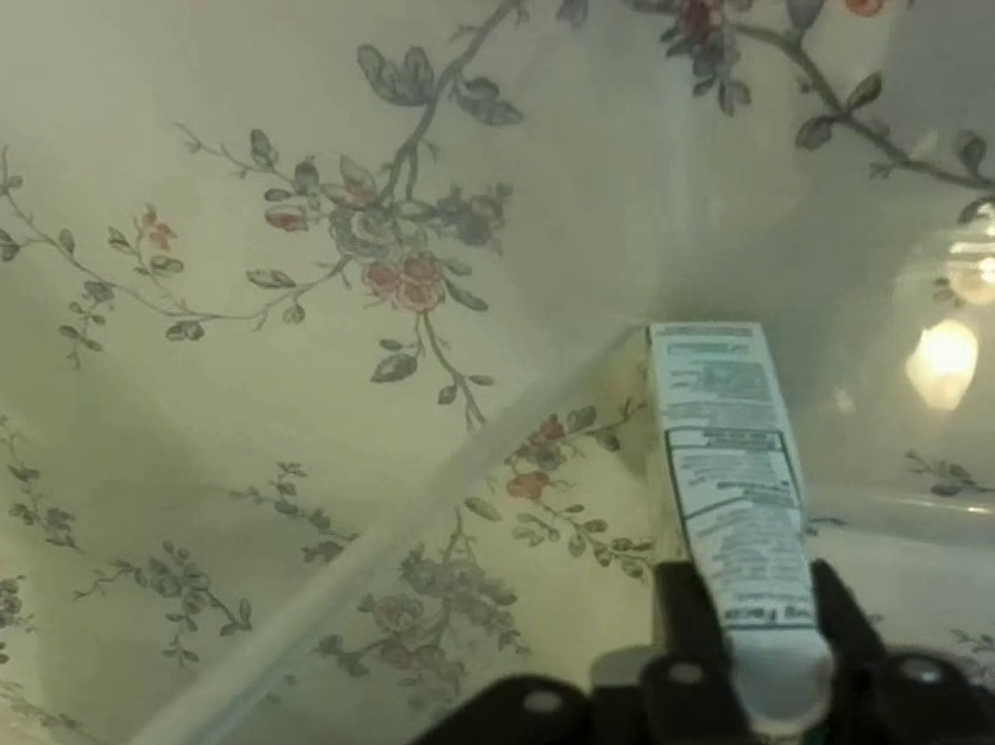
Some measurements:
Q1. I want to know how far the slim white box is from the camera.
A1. 16 centimeters

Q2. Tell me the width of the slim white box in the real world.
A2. 2 centimeters

